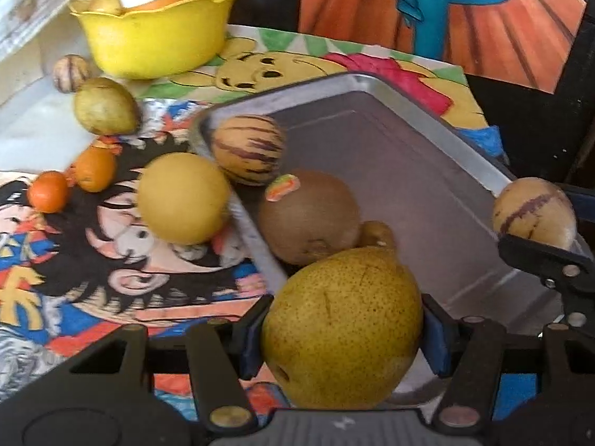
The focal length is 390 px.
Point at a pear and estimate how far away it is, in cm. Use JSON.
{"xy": [342, 328], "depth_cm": 10.9}
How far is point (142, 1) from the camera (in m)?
0.336
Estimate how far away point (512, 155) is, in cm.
92.2
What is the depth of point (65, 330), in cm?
16.7
